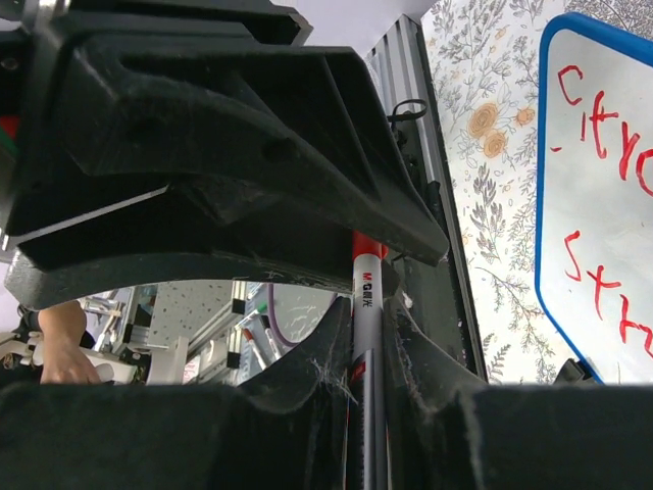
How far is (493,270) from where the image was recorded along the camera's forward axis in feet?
1.29

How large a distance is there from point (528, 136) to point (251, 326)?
0.58 metres

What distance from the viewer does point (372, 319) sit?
127mm

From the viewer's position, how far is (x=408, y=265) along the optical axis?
0.49 m

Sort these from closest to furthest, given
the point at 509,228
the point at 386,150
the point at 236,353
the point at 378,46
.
the point at 386,150, the point at 509,228, the point at 378,46, the point at 236,353

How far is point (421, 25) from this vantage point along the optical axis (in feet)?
2.07

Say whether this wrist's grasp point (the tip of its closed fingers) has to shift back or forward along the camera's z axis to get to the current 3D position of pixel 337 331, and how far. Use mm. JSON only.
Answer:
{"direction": "back", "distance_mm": 41}

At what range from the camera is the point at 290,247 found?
6.01 inches

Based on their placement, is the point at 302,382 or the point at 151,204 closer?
the point at 302,382

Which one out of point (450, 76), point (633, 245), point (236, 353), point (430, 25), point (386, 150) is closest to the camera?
point (386, 150)

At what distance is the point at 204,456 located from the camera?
0.03 m

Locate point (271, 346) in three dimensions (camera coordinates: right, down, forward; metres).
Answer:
(-0.085, 0.162, 0.711)

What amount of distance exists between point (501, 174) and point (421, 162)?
0.13m

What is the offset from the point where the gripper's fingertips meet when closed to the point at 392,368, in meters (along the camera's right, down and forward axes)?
(-0.001, 0.004, -0.063)

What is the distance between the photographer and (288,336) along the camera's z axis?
0.69 meters

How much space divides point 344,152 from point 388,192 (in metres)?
0.02

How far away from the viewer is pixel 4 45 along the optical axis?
3.54 inches

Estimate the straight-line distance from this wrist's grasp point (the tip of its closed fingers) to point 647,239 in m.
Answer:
0.12

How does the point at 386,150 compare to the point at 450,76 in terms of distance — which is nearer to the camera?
the point at 386,150

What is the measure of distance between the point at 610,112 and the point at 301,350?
15.7cm

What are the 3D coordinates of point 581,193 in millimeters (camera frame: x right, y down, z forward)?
(126, -26, 207)

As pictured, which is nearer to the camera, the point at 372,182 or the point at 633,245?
the point at 372,182

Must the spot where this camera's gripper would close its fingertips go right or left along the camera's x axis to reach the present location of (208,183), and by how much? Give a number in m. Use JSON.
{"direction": "left", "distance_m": 0.050}

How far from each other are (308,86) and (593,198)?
146 millimetres

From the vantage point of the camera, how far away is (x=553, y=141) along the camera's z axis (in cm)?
21.4

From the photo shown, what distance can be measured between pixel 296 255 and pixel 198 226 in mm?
33

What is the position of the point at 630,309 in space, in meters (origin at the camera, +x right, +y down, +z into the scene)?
(0.149, 0.032, 0.201)
